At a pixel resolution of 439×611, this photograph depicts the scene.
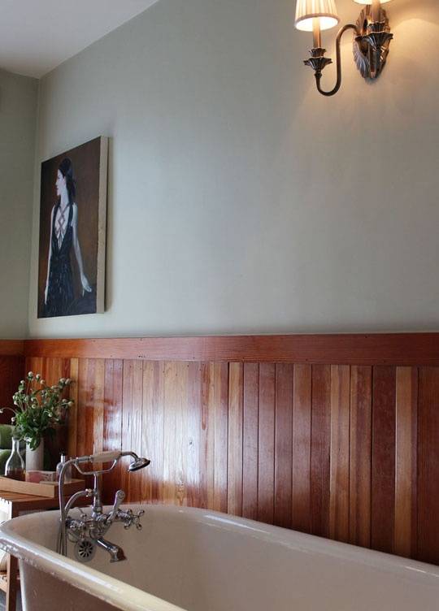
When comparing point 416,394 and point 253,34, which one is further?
point 253,34

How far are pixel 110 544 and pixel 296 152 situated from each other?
149 cm

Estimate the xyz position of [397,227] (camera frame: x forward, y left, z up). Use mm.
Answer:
(2256, -536, 236)

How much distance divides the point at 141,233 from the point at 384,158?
1.39 m

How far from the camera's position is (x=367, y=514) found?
2268mm

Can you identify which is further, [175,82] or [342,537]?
[175,82]

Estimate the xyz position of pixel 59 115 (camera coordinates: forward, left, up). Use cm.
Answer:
(414, 88, 105)

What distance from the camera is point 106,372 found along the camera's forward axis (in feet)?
11.5

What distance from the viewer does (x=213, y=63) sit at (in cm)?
305

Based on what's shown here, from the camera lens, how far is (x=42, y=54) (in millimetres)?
4027

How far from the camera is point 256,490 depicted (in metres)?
2.65

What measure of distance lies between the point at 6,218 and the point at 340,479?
2.67m

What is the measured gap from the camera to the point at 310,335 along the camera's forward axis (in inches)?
97.9

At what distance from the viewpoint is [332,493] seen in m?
2.38

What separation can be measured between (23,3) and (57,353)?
1697 mm

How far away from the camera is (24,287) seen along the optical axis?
4301 mm

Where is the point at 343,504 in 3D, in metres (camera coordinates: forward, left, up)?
(2.34, -0.39, -0.62)

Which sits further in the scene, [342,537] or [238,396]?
[238,396]

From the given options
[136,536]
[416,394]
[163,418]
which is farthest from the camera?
[163,418]

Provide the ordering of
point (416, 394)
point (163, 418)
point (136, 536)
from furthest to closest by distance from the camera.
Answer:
point (163, 418) > point (136, 536) > point (416, 394)

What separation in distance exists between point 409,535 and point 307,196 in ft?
3.73

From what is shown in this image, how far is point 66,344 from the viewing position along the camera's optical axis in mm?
3824

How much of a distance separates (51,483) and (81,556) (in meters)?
0.76
